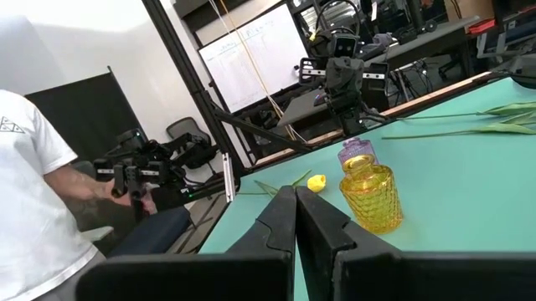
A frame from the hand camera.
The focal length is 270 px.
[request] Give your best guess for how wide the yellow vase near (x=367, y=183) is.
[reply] 6.4 cm.
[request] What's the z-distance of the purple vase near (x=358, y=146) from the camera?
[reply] 50.7 cm.
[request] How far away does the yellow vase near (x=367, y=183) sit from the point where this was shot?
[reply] 36.5 cm.
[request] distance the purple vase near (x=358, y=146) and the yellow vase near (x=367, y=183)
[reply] 15.4 cm.
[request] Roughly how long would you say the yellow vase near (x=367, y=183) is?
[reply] 11.0 cm.
